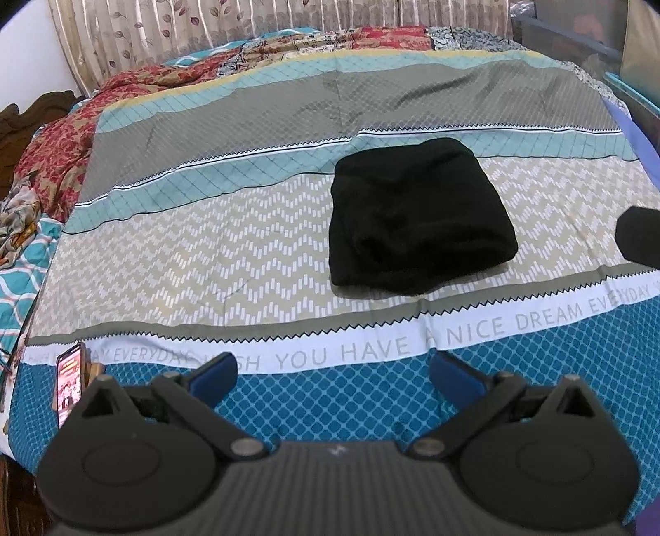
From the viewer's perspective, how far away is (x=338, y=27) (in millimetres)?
863

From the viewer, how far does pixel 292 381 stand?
0.883 feet

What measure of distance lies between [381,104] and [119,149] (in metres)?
0.592

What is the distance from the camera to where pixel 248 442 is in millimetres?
61

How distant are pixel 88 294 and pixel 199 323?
0.845ft

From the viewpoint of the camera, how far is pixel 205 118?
1.749ft

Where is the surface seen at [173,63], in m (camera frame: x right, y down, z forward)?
(-0.614, -0.827, 0.806)

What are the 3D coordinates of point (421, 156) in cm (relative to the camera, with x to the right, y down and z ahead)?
(9.6, -14.5, 32.2)

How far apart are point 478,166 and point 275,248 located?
0.262 m

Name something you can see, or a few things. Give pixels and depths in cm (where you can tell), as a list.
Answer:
- phone [71, 382]
- bedsheet [371, 350]: 27.6 cm

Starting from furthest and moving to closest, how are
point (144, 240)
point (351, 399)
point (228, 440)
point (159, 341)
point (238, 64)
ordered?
1. point (238, 64)
2. point (144, 240)
3. point (159, 341)
4. point (351, 399)
5. point (228, 440)

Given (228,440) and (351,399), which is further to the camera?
(351,399)

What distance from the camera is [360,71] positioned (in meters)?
0.529

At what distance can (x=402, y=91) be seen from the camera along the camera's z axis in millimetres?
491

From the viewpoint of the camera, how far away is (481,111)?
456mm

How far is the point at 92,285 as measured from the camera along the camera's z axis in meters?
0.388

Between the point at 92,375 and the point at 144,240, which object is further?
the point at 144,240

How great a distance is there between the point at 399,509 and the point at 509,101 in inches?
25.93
